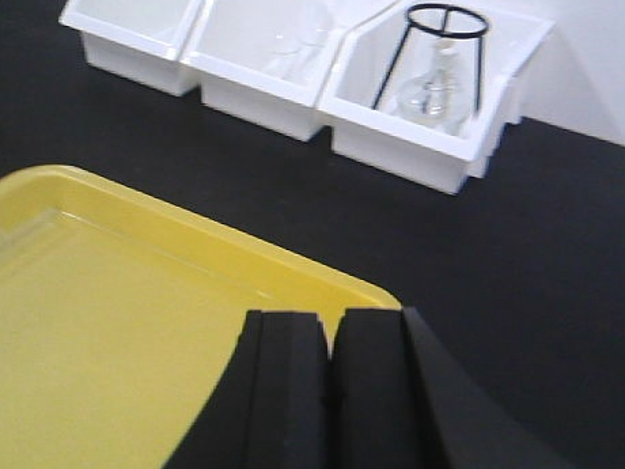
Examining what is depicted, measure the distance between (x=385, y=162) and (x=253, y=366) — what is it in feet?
1.776

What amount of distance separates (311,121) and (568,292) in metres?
0.285

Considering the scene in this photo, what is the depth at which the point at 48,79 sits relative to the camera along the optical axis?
0.729 metres

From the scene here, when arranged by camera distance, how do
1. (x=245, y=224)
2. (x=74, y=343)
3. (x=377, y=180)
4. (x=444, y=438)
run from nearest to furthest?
(x=444, y=438)
(x=74, y=343)
(x=245, y=224)
(x=377, y=180)

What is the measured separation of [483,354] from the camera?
465 millimetres

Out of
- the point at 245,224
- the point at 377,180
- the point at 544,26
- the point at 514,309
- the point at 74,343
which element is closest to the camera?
the point at 74,343

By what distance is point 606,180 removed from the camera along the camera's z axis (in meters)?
0.666

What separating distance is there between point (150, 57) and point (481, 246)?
1.292 feet

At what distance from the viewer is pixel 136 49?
0.681 metres

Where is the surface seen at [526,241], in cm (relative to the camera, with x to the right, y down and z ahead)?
(18.3, 0.6, 57.2)

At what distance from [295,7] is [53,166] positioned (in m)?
0.384

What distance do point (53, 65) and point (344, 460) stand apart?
0.766m

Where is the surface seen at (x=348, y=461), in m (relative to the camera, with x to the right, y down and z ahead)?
(0.005, 0.028, 0.086)

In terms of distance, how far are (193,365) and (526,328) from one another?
236 millimetres

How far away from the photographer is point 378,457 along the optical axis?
0.087m

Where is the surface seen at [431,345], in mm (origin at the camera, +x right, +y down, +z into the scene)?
(19, 17, 106)

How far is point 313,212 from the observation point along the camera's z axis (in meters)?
0.576

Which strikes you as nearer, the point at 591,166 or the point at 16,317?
the point at 16,317

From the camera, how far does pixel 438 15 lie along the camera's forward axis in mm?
659

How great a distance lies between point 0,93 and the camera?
695 millimetres

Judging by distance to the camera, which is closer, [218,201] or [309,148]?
[218,201]

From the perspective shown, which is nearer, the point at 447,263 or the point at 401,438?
the point at 401,438

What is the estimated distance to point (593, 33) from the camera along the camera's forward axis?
2.238ft
